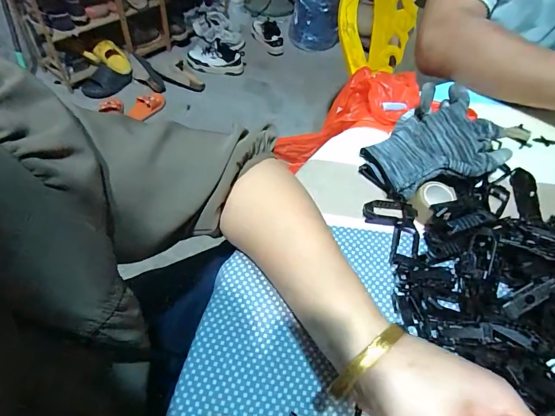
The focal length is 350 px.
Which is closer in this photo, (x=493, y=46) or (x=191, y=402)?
(x=191, y=402)

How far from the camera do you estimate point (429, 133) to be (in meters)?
0.38

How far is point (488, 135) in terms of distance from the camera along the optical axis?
0.38 metres

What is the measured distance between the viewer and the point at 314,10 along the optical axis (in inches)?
78.81

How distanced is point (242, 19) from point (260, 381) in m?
2.49

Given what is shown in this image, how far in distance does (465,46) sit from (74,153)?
1.798ft

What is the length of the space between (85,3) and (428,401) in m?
1.97

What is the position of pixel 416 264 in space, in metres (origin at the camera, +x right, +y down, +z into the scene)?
(0.122, 0.049, 0.311)

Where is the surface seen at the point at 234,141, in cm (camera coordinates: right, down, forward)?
(-3.7, -5.7, 30.4)

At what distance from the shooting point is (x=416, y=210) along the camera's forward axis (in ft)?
1.13

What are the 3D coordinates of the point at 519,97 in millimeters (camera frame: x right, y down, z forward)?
(329, -151, 481)

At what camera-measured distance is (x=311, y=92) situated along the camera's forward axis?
2057mm

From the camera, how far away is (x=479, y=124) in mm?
382

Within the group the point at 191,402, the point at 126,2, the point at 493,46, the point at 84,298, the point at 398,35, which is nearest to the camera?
the point at 84,298

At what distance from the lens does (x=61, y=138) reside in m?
0.19

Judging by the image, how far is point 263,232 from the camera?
26.4 centimetres

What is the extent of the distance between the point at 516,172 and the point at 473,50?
0.740 feet

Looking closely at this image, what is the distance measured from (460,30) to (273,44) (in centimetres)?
177.4

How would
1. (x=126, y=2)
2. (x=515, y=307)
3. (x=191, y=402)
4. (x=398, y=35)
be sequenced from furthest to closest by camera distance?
(x=126, y=2) → (x=398, y=35) → (x=515, y=307) → (x=191, y=402)

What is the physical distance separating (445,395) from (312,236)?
0.414 ft

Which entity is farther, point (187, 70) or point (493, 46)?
point (187, 70)

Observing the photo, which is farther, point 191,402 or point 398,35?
point 398,35

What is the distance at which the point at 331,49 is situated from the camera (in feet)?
6.75
